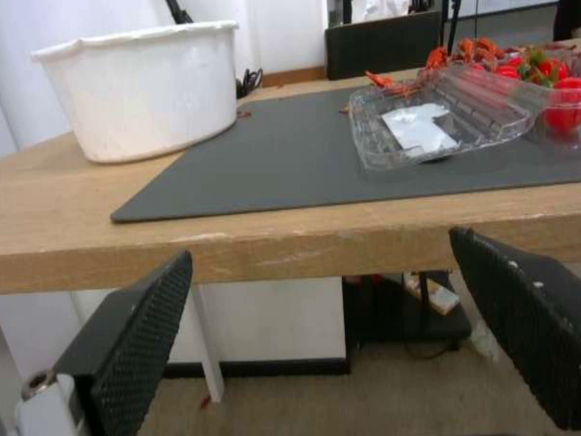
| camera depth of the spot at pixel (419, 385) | 962 mm |
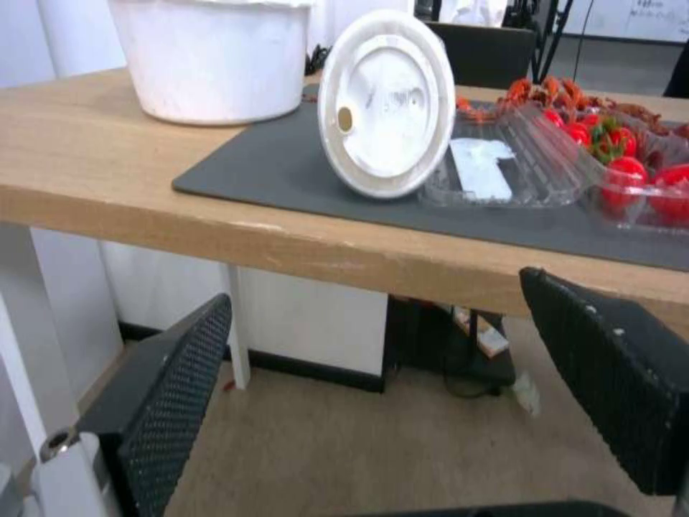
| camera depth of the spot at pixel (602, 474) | 969 mm |
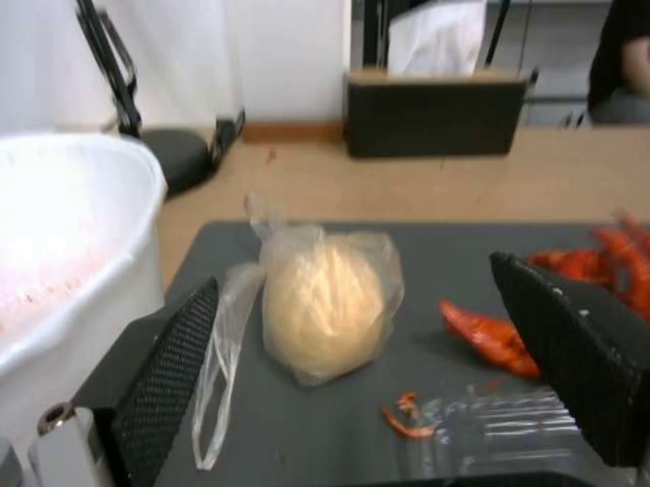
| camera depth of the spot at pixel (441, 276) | 284 mm |
